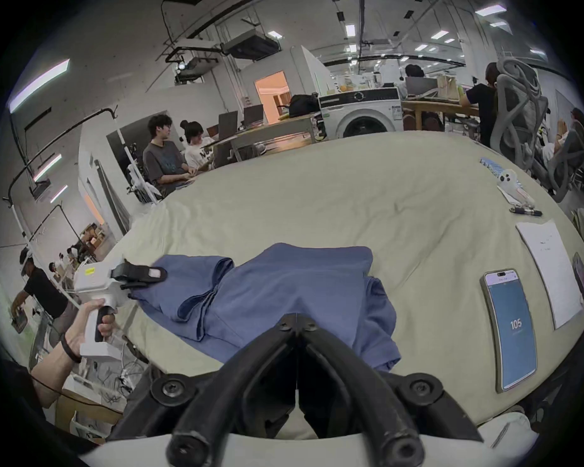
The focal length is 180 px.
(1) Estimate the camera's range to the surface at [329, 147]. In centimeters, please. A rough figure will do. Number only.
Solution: 76
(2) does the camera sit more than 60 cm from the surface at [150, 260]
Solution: No
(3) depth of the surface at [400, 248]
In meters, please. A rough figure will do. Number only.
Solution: 0.22
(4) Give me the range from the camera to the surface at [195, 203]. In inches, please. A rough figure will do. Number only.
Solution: 26
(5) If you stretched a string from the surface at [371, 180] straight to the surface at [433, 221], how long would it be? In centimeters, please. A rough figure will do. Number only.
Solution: 20
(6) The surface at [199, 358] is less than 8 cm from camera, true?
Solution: No
